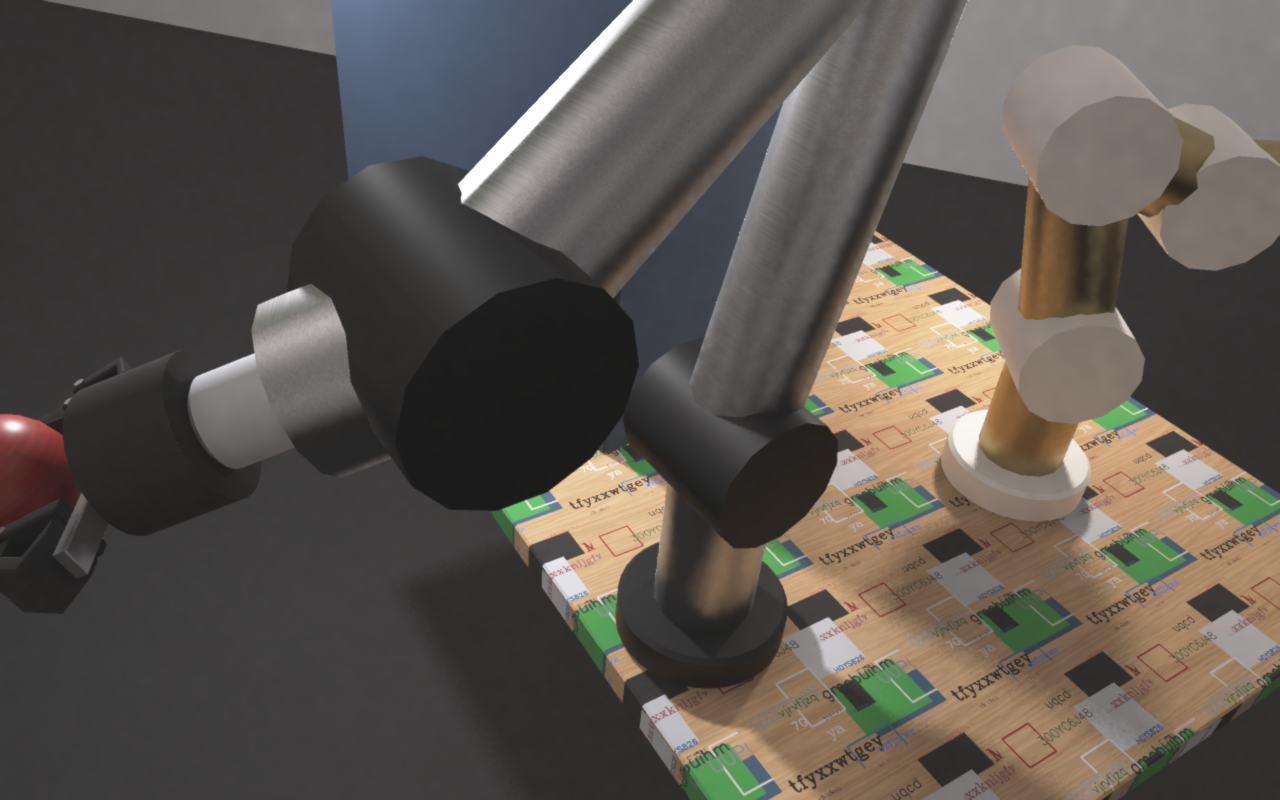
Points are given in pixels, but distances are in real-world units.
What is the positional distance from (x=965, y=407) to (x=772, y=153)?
589mm

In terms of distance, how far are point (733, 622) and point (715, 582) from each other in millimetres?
55

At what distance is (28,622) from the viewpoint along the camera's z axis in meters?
1.613

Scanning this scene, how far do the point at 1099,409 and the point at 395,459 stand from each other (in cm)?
71.9

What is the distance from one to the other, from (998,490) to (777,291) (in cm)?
44.1

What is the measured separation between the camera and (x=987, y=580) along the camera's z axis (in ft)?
2.995

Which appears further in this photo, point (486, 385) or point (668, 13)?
point (668, 13)

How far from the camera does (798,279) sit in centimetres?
62.9

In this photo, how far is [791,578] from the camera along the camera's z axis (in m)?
0.897

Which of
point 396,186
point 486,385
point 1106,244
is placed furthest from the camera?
point 1106,244

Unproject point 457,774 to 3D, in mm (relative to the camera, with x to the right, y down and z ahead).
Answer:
(-258, 530, 1460)

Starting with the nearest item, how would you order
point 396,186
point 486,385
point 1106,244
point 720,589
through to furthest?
point 486,385 < point 396,186 < point 720,589 < point 1106,244

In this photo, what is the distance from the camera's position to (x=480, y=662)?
5.309ft

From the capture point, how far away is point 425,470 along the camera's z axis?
0.383 m

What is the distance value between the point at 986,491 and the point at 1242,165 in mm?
348

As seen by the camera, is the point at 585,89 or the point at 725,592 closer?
the point at 585,89

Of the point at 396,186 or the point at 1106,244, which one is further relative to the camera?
the point at 1106,244

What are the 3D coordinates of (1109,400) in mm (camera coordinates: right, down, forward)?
(410, 0, 901)

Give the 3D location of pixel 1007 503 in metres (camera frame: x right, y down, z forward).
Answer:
(0.345, 0.097, 0.968)

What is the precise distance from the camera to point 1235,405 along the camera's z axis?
235.2 cm

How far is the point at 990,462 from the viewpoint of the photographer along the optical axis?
99.1 cm

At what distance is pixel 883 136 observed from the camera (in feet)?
1.929

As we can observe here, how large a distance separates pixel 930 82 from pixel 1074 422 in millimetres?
445
